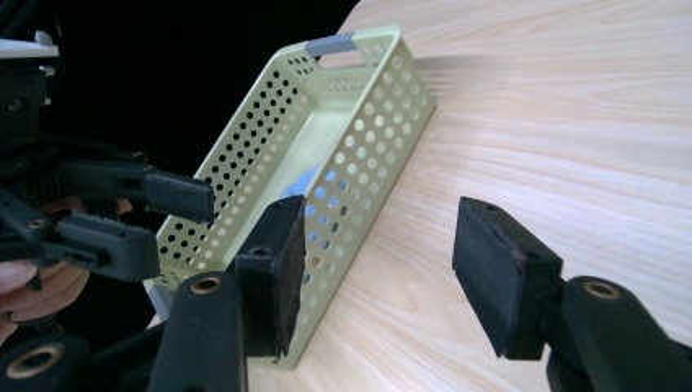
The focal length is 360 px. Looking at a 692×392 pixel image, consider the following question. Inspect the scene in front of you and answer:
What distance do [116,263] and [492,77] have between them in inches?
11.79

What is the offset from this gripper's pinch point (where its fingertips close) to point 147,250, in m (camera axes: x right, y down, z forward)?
(-0.095, 0.015, 0.041)

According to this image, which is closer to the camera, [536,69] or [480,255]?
[480,255]

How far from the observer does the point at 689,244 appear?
17.2 cm

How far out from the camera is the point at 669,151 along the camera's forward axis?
19.4cm

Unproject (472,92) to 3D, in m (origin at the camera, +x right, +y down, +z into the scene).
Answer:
(0.111, -0.091, 0.308)

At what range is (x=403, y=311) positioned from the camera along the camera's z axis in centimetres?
25.3

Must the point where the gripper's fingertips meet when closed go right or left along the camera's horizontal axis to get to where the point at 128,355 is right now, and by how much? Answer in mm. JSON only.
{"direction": "left", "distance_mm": 45}

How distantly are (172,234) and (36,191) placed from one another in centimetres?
20.9

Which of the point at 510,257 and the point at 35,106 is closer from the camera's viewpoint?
the point at 510,257

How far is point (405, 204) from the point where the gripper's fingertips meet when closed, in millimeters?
189

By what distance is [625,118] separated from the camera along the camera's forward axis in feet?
0.710

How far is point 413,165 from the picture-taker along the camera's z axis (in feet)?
1.022

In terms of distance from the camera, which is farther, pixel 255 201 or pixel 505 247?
pixel 255 201

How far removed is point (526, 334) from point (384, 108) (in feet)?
0.760

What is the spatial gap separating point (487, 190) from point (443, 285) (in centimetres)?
7.5

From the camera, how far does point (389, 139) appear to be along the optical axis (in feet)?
0.964

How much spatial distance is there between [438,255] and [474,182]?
0.062 m

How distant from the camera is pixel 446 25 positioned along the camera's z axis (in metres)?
0.373

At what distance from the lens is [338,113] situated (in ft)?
1.390

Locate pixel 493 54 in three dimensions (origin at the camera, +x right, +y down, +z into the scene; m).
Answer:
(0.132, -0.126, 0.311)

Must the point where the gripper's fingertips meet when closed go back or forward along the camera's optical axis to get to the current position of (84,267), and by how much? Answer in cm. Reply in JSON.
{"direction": "forward", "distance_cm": 4.1}

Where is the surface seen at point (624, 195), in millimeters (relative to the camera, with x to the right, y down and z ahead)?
(158, -1, 198)

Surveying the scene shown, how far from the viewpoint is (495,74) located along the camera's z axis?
0.300 metres

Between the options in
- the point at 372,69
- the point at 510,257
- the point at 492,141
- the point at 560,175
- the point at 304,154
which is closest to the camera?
the point at 510,257

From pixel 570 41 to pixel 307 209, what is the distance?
0.236 metres

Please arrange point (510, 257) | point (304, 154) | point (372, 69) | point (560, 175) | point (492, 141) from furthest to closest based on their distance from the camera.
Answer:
point (304, 154) > point (372, 69) > point (492, 141) > point (560, 175) > point (510, 257)
